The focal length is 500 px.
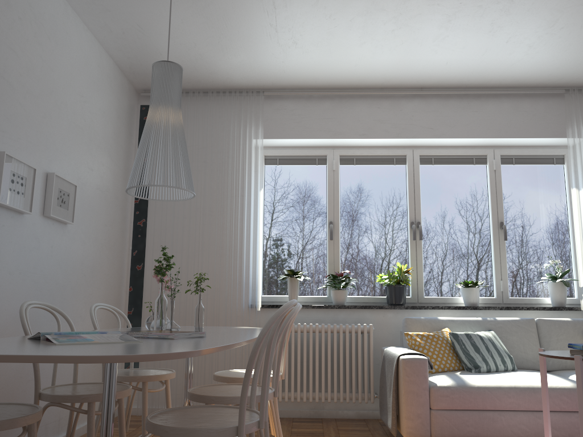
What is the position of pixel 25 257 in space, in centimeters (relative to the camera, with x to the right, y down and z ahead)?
(-152, 17, 289)

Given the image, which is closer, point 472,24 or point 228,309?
point 472,24

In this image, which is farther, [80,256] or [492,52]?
[492,52]

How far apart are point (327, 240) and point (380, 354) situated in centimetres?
113

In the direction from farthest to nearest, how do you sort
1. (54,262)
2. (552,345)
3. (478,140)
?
(478,140) → (552,345) → (54,262)

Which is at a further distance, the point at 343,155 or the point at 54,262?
the point at 343,155

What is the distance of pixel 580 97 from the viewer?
4.54 meters

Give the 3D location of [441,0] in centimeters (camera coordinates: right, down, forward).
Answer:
(99, -149, 333)

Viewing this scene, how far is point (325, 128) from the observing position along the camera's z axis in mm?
4655

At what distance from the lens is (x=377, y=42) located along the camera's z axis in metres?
3.85

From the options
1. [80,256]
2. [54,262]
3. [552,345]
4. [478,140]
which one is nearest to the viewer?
[54,262]

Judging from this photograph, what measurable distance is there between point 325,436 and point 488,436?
1.12 m

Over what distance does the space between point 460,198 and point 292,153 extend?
165 centimetres

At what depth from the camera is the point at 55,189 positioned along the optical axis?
314 cm

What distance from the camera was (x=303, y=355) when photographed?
13.5ft

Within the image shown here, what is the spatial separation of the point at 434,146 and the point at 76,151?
3.15 m

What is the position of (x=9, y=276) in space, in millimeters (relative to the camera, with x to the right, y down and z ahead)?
(-1527, 265, 2732)

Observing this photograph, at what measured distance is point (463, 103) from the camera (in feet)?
15.3

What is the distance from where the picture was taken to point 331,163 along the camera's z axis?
482 centimetres

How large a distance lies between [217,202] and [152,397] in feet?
5.71

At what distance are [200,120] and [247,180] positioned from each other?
2.35 ft

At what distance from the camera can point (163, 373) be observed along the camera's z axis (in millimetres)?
2961

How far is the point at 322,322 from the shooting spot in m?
4.36
